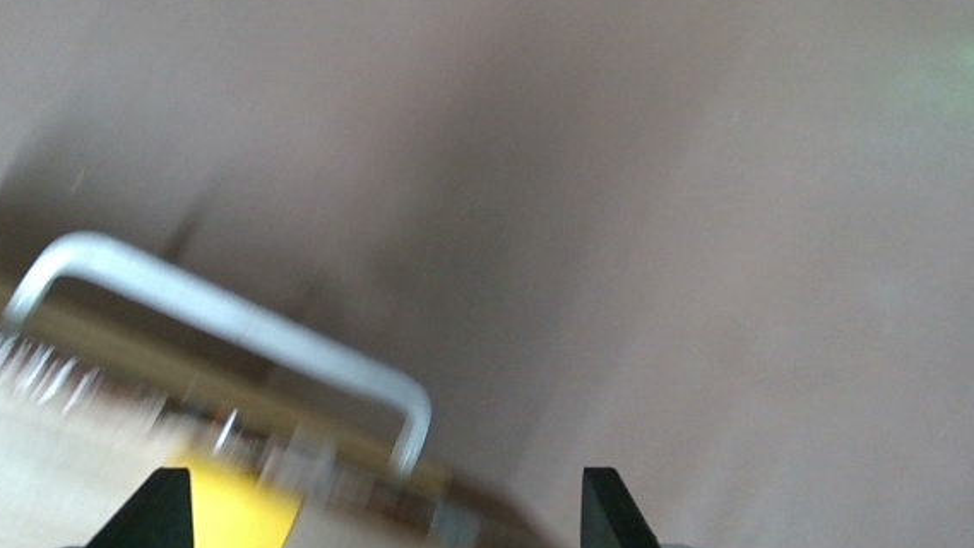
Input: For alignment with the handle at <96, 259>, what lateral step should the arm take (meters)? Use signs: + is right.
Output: -0.148
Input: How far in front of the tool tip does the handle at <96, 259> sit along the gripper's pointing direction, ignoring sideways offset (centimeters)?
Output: 15.0
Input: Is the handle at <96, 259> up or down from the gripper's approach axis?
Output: up
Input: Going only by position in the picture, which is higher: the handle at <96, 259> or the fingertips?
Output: the handle at <96, 259>
